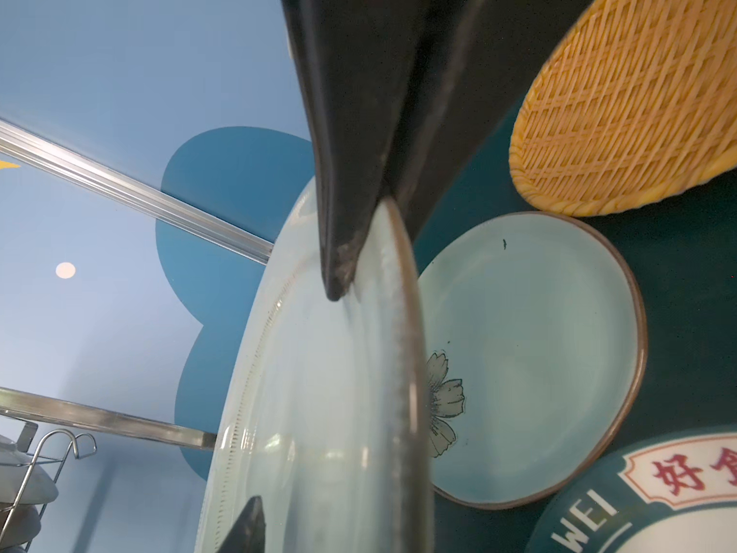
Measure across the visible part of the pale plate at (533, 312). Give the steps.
True span ≈ 17.7 cm
Edge pixels: (526, 212), (545, 494)
Span in the image = √((545 - 526)² + (494 - 212)²) = 283 px
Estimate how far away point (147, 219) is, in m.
0.578
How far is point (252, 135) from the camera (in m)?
0.461
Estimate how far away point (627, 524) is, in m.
0.146
